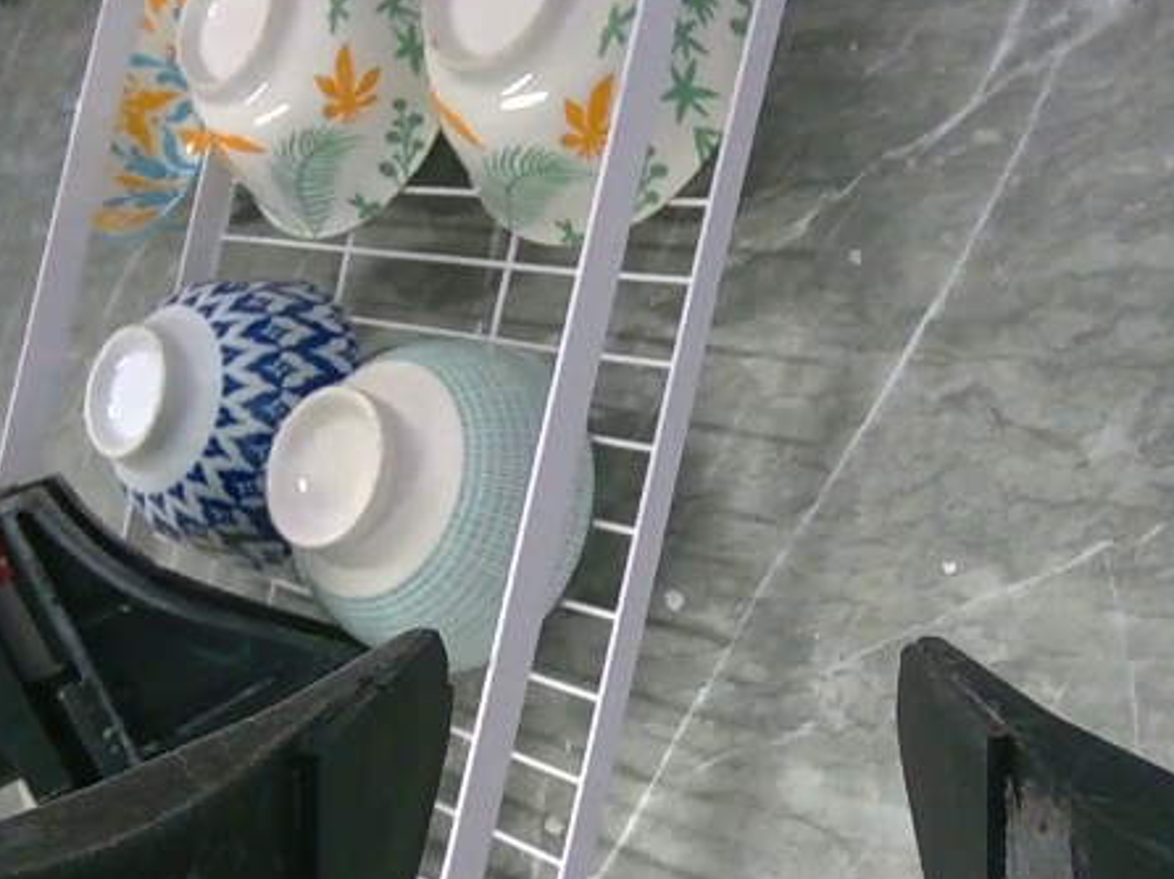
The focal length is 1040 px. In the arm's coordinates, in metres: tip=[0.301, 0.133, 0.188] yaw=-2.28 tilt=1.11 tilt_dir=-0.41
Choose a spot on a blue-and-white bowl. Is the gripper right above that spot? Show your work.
Blue-and-white bowl: pixel (193, 390)
Going straight down, the gripper lands at: (1013, 664)
Gap right in the picture ≈ -0.251 m
Gap up in the picture ≈ 0.092 m
Picture right, in the arm's axes = (cos(yaw), sin(yaw)) = (cos(-2.28), sin(-2.28)) = (-0.651, -0.759)
Picture up, in the arm's axes = (-sin(yaw), cos(yaw)) = (0.759, -0.651)
Move = gap right × picture right + gap up × picture up = -0.251 × (-0.651, -0.759) + 0.092 × (0.759, -0.651) = (0.233, 0.131) m
Goal = tip + move = (0.301, 0.133) + (0.233, 0.131) = (0.534, 0.264) m
Distance to move = √(0.233² + 0.131²) = 0.267 m
Lined up (within 0.02 m)? 0.267 ≥ 0.02, so no
